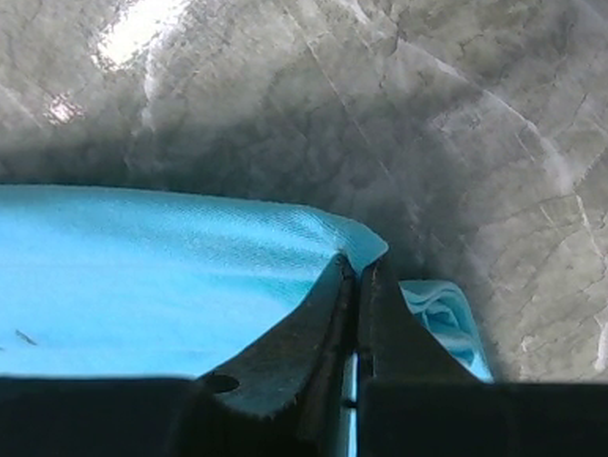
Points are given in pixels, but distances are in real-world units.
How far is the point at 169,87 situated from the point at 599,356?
169 mm

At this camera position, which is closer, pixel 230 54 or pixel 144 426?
pixel 144 426

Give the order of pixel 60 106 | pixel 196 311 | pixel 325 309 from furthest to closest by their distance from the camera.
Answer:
pixel 196 311
pixel 60 106
pixel 325 309

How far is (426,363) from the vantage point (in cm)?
8.3

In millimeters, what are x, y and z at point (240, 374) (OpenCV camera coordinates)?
(-8, 18, 81)

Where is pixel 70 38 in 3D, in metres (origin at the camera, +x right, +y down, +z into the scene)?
(-0.066, -0.054, 0.181)

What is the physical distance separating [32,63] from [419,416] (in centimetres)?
18.9

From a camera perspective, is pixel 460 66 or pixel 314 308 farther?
pixel 460 66

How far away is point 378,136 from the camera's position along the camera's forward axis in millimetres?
175

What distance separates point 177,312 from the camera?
22.7cm

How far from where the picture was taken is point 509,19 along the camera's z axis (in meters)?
0.143

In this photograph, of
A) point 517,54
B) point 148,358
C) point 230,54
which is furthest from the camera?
point 148,358

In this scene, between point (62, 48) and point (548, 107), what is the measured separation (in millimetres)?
138

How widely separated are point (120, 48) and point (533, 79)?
11.4 centimetres

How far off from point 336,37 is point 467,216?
0.221 feet

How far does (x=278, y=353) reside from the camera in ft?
0.292

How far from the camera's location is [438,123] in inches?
6.58

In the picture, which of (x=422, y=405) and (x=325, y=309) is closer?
(x=422, y=405)

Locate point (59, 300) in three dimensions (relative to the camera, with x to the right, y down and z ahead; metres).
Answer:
(-0.088, 0.026, 0.239)

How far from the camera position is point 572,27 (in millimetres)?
140

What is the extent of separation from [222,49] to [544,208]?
0.336 feet

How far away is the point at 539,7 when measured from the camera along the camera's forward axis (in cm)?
13.9

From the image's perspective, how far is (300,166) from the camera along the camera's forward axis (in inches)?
7.47
